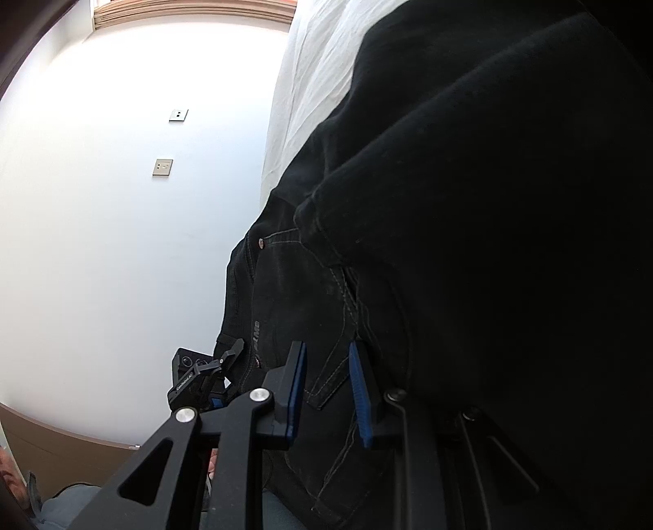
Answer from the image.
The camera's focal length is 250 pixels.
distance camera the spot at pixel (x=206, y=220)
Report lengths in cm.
96.6 cm

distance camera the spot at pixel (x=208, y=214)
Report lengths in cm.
96.8 cm

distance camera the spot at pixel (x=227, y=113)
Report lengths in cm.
98.1 cm

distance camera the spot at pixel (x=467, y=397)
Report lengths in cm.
7.8 cm

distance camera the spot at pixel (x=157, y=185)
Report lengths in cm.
87.6 cm

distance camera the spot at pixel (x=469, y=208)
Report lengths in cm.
6.2 cm

